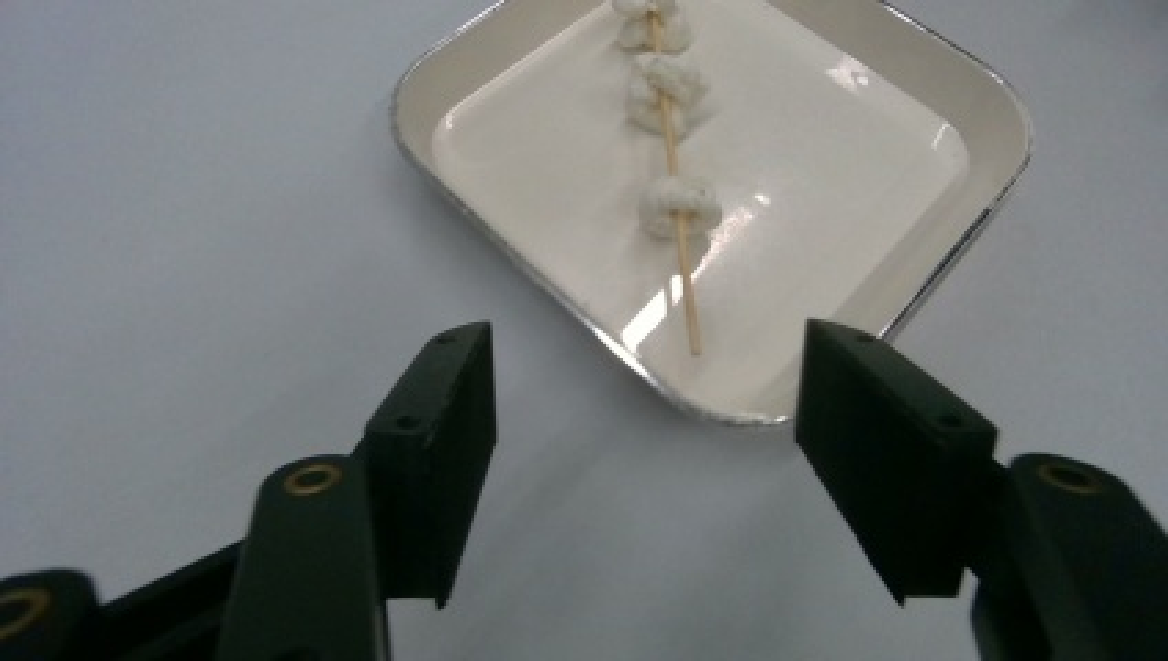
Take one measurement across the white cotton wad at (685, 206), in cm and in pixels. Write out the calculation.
Actual size ≈ 2.4 cm
Endpoints: (640, 206), (720, 206)
Apparent size = 720 - 640 = 80 px
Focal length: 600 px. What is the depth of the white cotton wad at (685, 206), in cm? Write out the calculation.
Distance from the camera = focal length × actual size / apparent size = 600 × 2.4 / 80 = 18.0 cm
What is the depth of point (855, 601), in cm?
14.1
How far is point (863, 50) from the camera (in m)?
0.202
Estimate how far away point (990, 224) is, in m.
0.185
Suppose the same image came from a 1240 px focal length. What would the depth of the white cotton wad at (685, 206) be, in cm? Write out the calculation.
Distance from the camera = focal length × actual size / apparent size = 1240 × 2.4 / 80 = 37.2 cm
